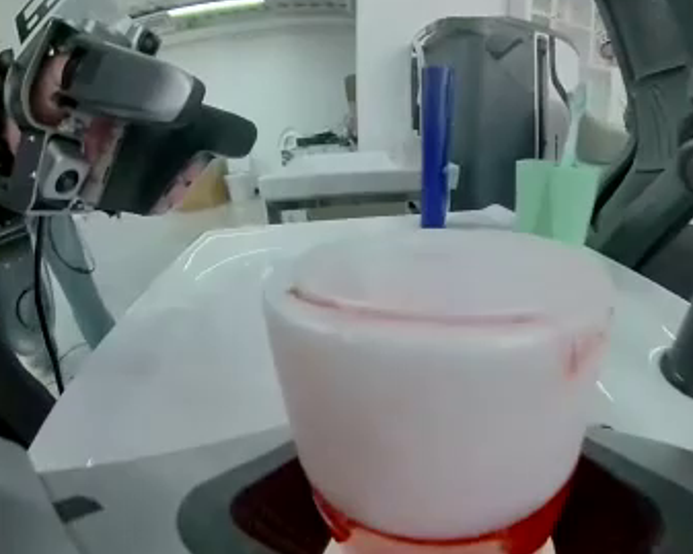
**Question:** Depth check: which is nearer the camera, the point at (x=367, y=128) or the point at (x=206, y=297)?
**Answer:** Pretty sure it's the point at (x=206, y=297).

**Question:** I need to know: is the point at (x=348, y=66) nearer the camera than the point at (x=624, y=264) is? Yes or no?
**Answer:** No.

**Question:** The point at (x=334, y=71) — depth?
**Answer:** About 4.19 m.

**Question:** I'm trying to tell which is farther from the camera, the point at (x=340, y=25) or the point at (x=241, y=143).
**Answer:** Looks like the point at (x=340, y=25).

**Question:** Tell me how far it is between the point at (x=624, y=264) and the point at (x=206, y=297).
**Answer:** Roughly 0.36 m in a straight line.

